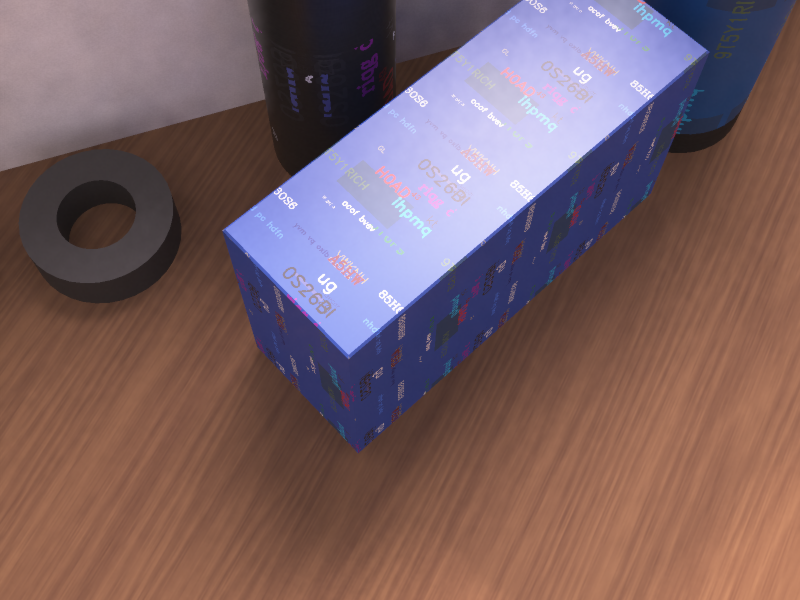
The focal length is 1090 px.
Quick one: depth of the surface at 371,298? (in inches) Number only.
13.3
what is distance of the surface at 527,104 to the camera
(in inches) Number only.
14.5
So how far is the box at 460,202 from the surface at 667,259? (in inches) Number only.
5.5
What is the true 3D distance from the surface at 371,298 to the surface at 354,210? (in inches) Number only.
1.3
